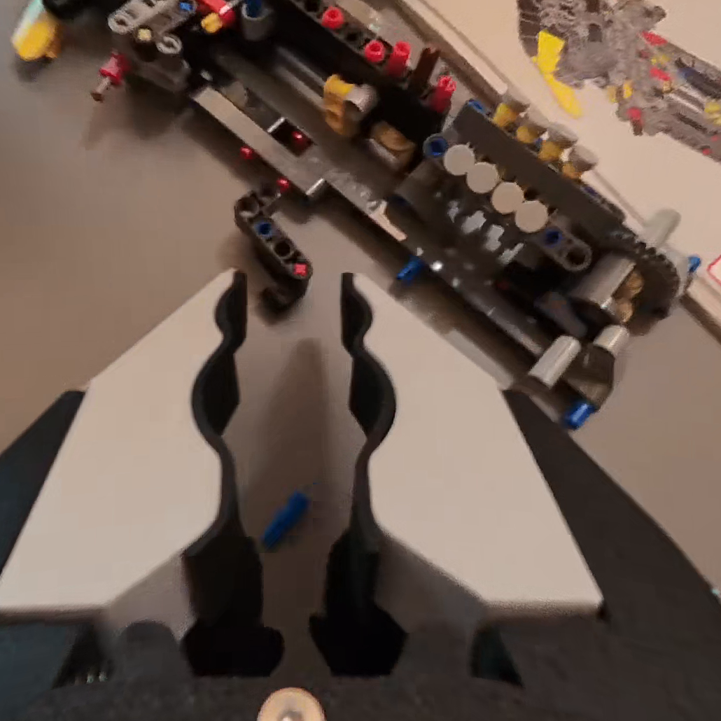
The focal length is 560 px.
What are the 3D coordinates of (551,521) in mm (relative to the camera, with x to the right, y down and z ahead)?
(24, 20, 76)

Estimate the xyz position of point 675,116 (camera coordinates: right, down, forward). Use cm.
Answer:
(11.0, -8.8, 21.1)

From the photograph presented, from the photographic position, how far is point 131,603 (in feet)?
0.206

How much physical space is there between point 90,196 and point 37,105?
0.131 feet

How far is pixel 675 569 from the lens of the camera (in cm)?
7.2

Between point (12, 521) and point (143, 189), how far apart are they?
132 mm

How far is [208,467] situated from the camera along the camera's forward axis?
0.259ft

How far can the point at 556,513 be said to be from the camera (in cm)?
7.8

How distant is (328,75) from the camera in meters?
0.179

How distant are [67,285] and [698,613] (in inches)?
6.50

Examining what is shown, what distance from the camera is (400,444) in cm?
8.6

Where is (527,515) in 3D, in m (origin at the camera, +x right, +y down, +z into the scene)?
(0.021, 0.020, 0.077)

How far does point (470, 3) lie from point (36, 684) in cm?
23.7

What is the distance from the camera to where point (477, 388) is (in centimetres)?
9.8

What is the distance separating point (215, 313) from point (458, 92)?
0.143m

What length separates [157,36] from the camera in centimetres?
15.8

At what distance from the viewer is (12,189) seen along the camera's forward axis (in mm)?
166
